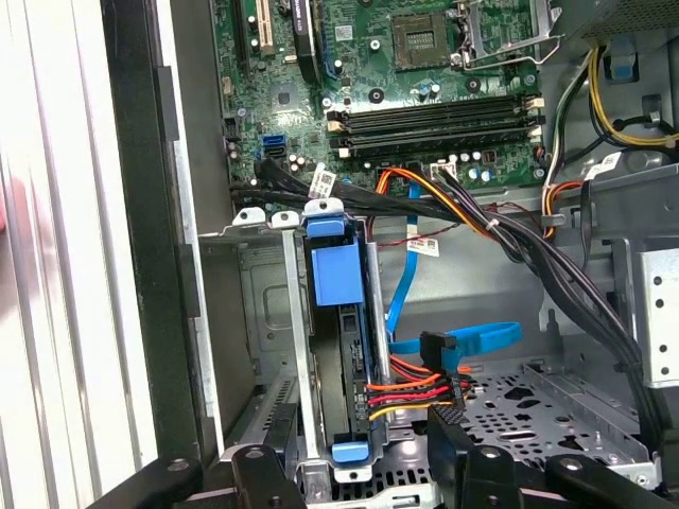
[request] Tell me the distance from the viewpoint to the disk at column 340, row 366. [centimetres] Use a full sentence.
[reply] The disk at column 340, row 366 appears at a camera distance of 19.7 cm.
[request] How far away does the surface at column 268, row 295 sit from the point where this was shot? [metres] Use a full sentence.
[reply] The depth of the surface at column 268, row 295 is 0.348 m.
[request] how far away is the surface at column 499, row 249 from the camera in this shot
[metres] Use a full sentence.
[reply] The distance from the camera to the surface at column 499, row 249 is 0.346 m.
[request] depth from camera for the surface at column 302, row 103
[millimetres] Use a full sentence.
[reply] The surface at column 302, row 103 sits 327 mm from the camera.
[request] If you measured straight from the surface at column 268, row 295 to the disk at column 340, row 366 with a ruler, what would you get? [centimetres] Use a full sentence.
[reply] Measured point to point, the surface at column 268, row 295 and the disk at column 340, row 366 are 16.3 cm apart.
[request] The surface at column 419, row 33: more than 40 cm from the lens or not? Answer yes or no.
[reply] No
